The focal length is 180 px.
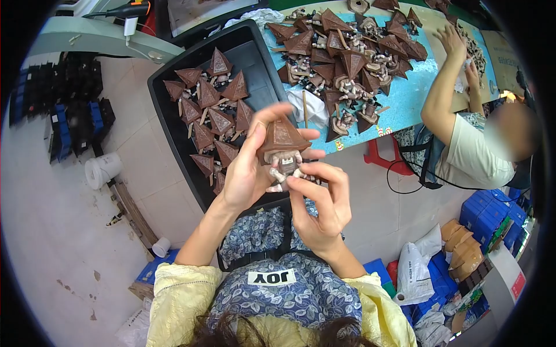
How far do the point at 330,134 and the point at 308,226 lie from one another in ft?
0.983

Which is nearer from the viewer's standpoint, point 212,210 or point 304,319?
point 304,319

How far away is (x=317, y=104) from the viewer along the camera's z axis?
0.374 m

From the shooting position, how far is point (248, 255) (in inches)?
15.09

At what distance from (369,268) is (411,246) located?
496 mm

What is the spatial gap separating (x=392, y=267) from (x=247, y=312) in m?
1.954

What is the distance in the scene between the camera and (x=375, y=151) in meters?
0.970

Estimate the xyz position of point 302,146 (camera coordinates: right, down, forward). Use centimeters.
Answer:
(3.5, -3.6, 19.8)

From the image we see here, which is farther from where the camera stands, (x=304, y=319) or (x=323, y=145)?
(x=323, y=145)

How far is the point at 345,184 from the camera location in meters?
0.181

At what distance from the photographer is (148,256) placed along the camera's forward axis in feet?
4.738

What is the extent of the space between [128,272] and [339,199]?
1.868 m

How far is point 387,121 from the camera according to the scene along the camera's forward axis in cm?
42.1

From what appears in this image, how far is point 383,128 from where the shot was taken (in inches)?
16.99

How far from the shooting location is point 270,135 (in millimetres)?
202

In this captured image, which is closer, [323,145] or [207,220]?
[207,220]

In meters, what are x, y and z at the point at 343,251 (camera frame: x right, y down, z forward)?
(0.117, 0.117, 0.254)

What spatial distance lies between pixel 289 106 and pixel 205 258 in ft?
0.901

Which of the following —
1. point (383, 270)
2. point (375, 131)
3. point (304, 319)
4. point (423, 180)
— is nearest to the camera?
point (304, 319)

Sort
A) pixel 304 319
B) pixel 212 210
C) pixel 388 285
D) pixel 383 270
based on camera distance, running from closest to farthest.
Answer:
pixel 304 319 → pixel 212 210 → pixel 388 285 → pixel 383 270

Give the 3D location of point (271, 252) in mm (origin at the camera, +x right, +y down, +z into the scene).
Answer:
(2, 165, 374)

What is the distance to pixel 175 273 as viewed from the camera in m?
0.240

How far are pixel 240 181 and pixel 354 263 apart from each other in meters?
0.256
